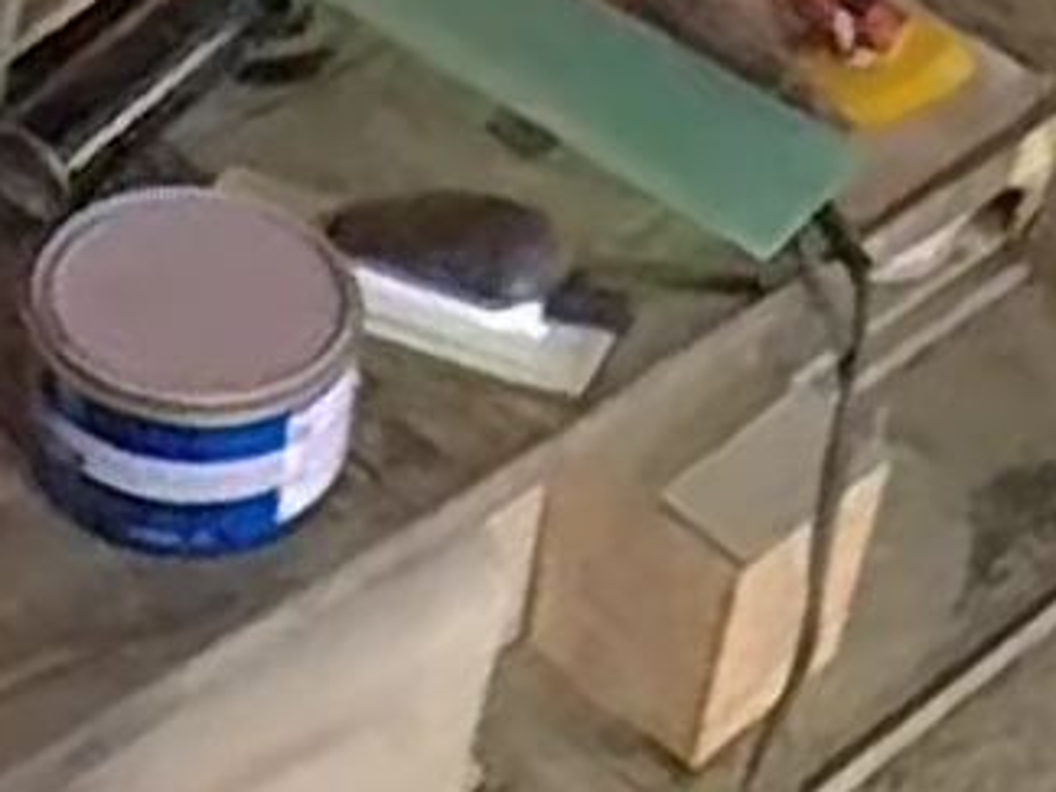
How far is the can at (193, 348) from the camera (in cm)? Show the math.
Opposite edges: (193, 184), (193, 557)
True size ≈ 15.4 cm
Size in the image = 557 - 184 = 373 px
Focal length ≈ 2610 px
Depth = focal length · true size / size in the image = 2610 · 15.4 / 373 = 107.8 cm
